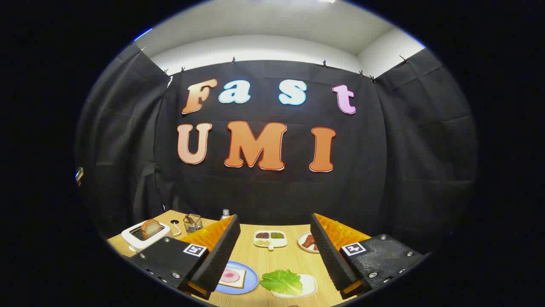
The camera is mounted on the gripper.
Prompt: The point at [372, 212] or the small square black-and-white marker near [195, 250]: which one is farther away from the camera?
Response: the point at [372, 212]

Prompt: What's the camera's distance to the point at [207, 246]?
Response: 0.075 m

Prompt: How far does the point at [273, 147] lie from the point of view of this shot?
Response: 0.809 m

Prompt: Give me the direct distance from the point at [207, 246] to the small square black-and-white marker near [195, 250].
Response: 0.016 m

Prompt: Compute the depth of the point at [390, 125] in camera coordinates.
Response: 0.728 m

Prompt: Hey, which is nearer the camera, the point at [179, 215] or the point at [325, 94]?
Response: the point at [179, 215]

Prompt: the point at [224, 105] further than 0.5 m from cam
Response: yes

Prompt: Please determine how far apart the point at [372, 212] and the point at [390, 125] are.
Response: 0.736 m

